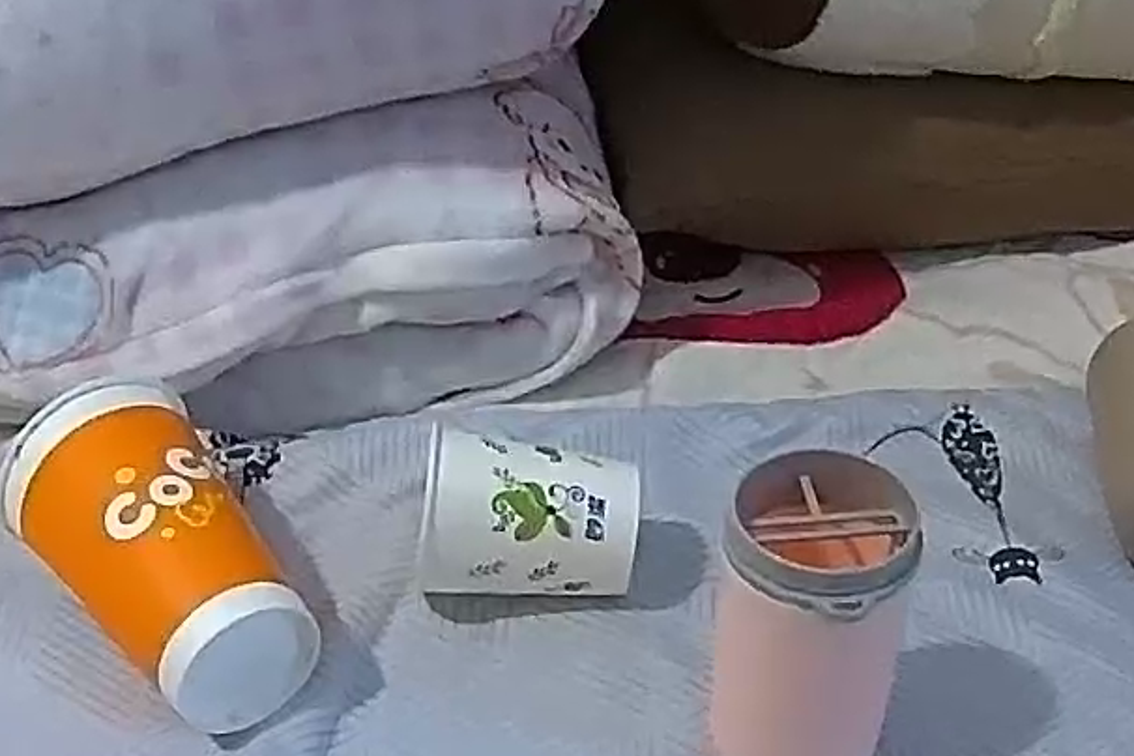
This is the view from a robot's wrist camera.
Prompt: To drag a cursor across this photo from the pink cup near (820, 541) to the orange cup near (113, 491), which way would you move the mouse, left or right?
Response: left

Prompt: With the photo rotated by one half turn, is the orange cup near (113, 491) to the right or left of the pink cup near (820, 541)?
Response: right

